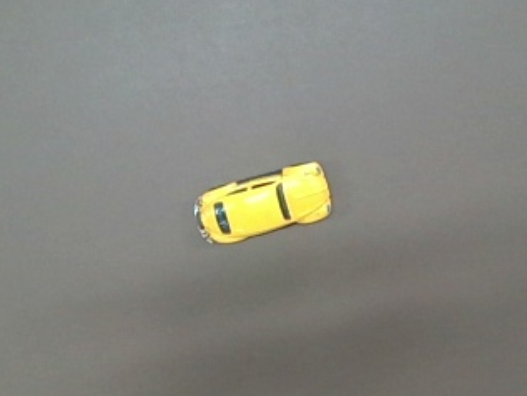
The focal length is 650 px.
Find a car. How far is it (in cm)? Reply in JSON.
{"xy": [238, 212], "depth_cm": 50.4}
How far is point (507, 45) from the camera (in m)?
0.508
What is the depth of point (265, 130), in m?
0.522
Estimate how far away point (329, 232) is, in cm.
53.8
